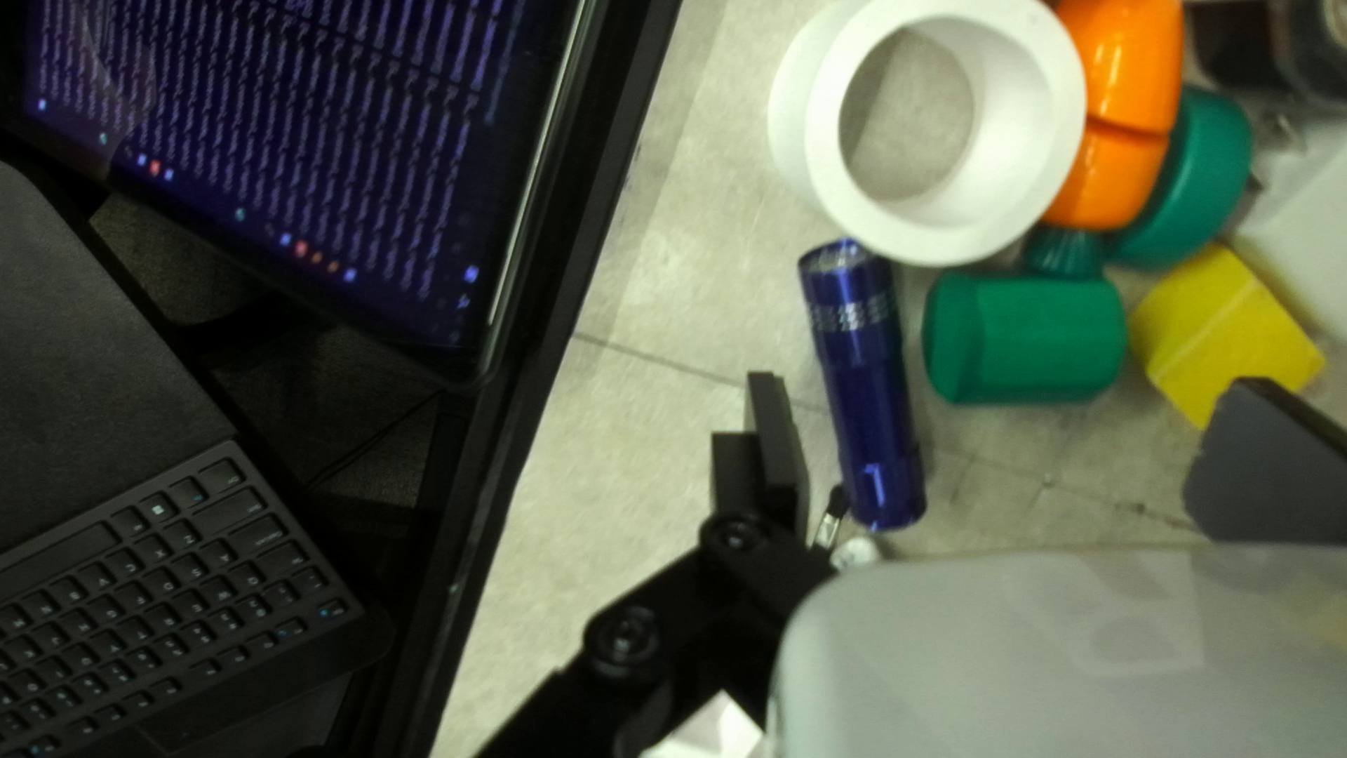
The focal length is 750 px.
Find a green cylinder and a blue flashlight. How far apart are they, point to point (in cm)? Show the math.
Green cylinder: pixel (1023, 340), depth ≈ 19.6 cm
Blue flashlight: pixel (872, 401), depth ≈ 21.5 cm
Gap across the image ≈ 3.8 cm
Depth gap = 21.5 − 19.6 = 1.9 cm
Total distance = √(gap across the image² + depth gap²) = √(3.8² + 1.9²) = 4.2 cm
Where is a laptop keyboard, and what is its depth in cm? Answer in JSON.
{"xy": [153, 589], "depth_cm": 42.6}
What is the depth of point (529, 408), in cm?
23.0
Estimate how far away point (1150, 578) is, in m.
0.08
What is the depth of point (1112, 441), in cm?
25.5
